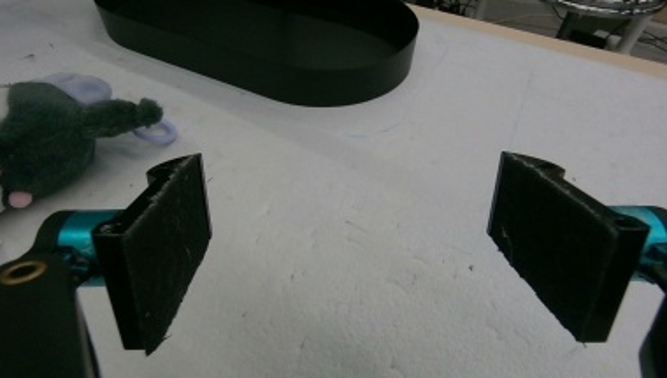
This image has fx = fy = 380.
**Question:** If you stretched a string from the point at (x=11, y=247) straight to the plush toy at (x=25, y=153), how long would it be?
**Answer:** 0.048 m

**Question:** How far does the camera sit from the plush toy at (x=25, y=153)?
**Answer:** 0.176 m

**Question:** At what distance from the camera does the point at (x=183, y=368) appear?
**Answer:** 0.148 m

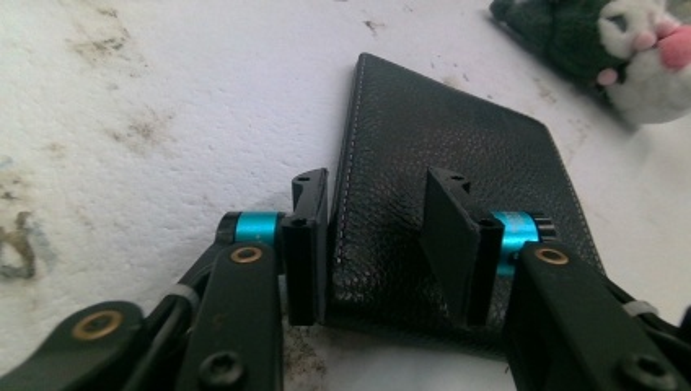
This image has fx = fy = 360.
**Question:** If you stretched a string from the small plush toy at (x=636, y=49) straight to the point at (x=667, y=87), how long would it be?
**Answer:** 0.027 m

**Question:** How far does the camera sit from the black leather wallet at (x=455, y=147)?
**Answer:** 0.140 m

**Question:** At what distance from the camera does the point at (x=375, y=70) appear?
**Answer:** 0.152 m

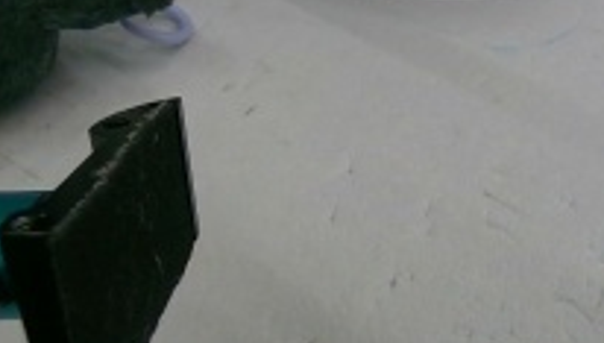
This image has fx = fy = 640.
**Question:** If you stretched a string from the point at (x=467, y=259) straight to the point at (x=432, y=233), how long would it be?
**Answer:** 0.013 m

**Question:** How far does the camera sit from the point at (x=403, y=133)?
**Answer:** 0.210 m

**Question:** At what distance from the camera does the point at (x=323, y=291) appear?
**Answer:** 0.174 m

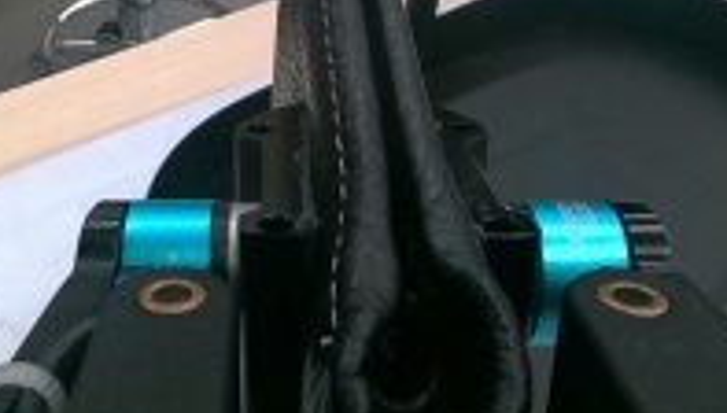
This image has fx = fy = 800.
**Question:** If you stretched a string from the point at (x=1, y=200) straight to the point at (x=618, y=407), how long would it be?
**Answer:** 0.251 m

**Question:** How far does the camera sit from the point at (x=588, y=35)?
**Answer:** 0.380 m

**Question:** At what distance from the camera does the point at (x=1, y=200) appear?
**Answer:** 0.270 m

